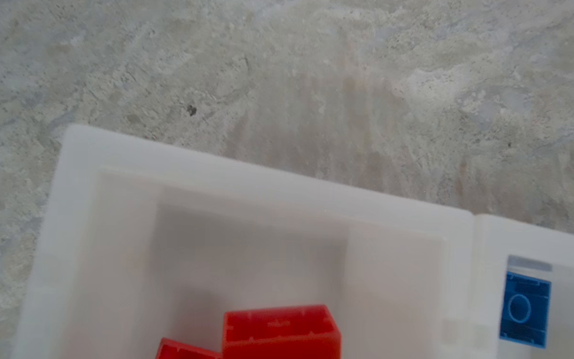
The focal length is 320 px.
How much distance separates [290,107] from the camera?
179 millimetres

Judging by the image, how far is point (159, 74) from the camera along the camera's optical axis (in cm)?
16.9

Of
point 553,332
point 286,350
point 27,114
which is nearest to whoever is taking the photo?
point 286,350

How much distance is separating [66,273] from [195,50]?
129 mm

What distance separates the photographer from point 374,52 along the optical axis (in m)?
0.195

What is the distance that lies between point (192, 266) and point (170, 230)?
0.065 ft

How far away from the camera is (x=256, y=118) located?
0.175 meters

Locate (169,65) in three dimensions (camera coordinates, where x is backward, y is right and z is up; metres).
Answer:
(-0.170, -0.062, 0.055)

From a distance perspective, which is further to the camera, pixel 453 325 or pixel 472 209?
pixel 472 209

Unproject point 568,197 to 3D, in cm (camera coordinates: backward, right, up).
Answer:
(-20.6, 17.8, -1.1)

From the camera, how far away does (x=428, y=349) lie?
0.306 feet

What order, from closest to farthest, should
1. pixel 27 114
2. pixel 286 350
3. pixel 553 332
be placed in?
pixel 286 350, pixel 27 114, pixel 553 332

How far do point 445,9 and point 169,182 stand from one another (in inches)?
8.01

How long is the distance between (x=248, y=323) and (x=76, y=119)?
5.28 inches

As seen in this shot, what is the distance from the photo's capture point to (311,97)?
0.600 feet

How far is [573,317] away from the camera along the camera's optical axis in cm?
16.6

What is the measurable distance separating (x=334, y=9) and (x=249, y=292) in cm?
15.6

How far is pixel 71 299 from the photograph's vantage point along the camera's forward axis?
0.078 metres

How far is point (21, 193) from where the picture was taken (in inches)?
5.83

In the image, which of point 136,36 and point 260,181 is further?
point 136,36

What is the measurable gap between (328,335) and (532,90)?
8.55 inches

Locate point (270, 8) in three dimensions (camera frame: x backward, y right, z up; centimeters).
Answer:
(-18.6, -1.0, 8.9)

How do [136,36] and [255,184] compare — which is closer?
[255,184]
